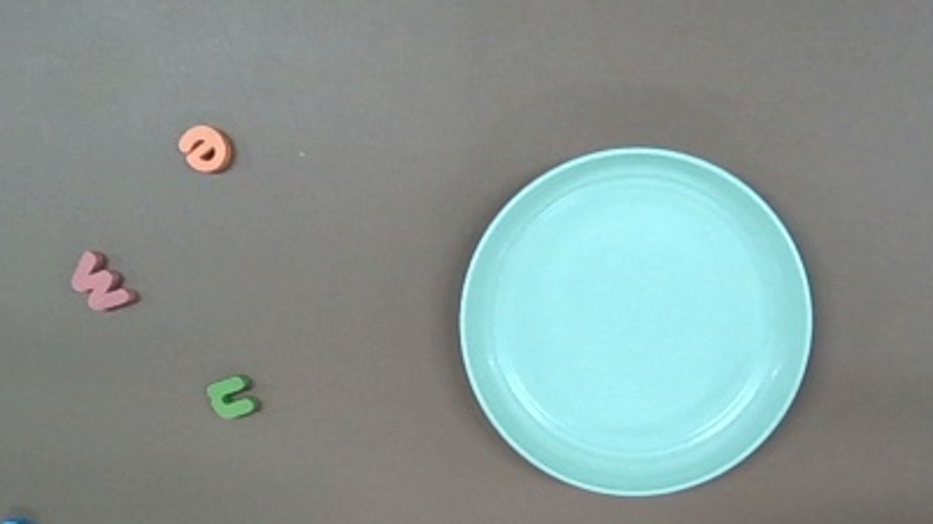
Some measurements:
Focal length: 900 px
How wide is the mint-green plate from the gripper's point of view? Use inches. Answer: 7.8
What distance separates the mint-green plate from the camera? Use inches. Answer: 20.6
